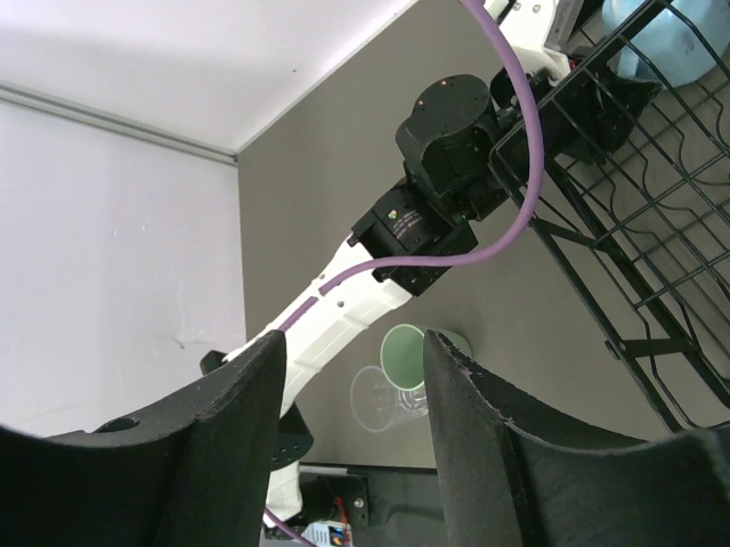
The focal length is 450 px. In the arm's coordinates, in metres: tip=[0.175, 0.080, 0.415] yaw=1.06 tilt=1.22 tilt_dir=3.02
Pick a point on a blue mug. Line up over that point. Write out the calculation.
Blue mug: pixel (670, 45)
Spot straight below the gripper: (655, 351)
Gap right in the image ≈ 0.056 m
Gap up in the image ≈ 0.245 m
Image right, in the arm's axes = (cos(yaw), sin(yaw)) = (cos(1.06), sin(1.06)) = (0.489, 0.872)
Image up, in the arm's axes = (-sin(yaw), cos(yaw)) = (-0.872, 0.489)
Move = gap right × image right + gap up × image up = 0.056 × (0.489, 0.872) + 0.245 × (-0.872, 0.489) = (-0.186, 0.169) m
New position = tip + move = (0.175, 0.080) + (-0.186, 0.169) = (-0.011, 0.249) m
Length of the move = √((-0.186)² + 0.169²) = 0.251 m
Lined up to begin with (within 0.02 m)? 0.251 ≥ 0.02, so no
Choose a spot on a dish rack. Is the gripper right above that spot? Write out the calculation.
Dish rack: pixel (619, 133)
Spot straight below the gripper: (655, 351)
Gap right in the image ≈ 0.016 m, ignoring height (the point only appears left of the landing spot because of the viewpoint)
Gap up in the image ≈ 0.178 m
Image right, in the arm's axes = (cos(yaw), sin(yaw)) = (cos(1.06), sin(1.06)) = (0.489, 0.872)
Image up, in the arm's axes = (-sin(yaw), cos(yaw)) = (-0.872, 0.489)
Move = gap right × image right + gap up × image up = 0.016 × (0.489, 0.872) + 0.178 × (-0.872, 0.489) = (-0.147, 0.101) m
New position = tip + move = (0.175, 0.080) + (-0.147, 0.101) = (0.028, 0.181) m
Length of the move = √((-0.147)² + 0.101²) = 0.178 m
Lined up (within 0.02 m)? 0.178 ≥ 0.02, so no
